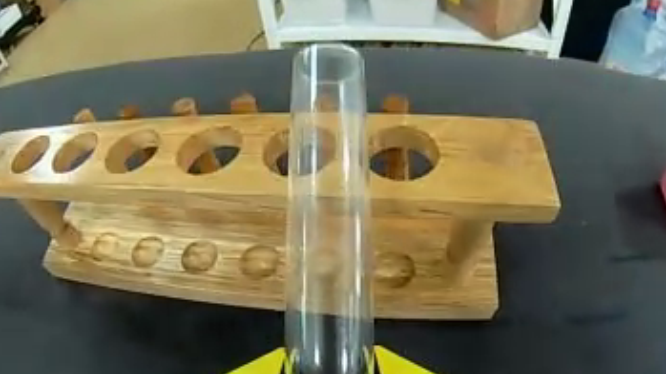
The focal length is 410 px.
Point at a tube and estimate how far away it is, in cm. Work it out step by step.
Pixel: (327, 290)
Edges: (289, 358), (371, 357)
Size in pixels = sqrt((371 - 289)^2 + (358 - 357)^2) = 82 px
Actual size: about 2.0 cm
Depth = focal length * actual size / size in pixels = 410 * 2.0 / 82 = 10.0 cm
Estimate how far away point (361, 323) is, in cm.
9.6
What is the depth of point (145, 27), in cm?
203.6
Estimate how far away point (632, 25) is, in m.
1.091
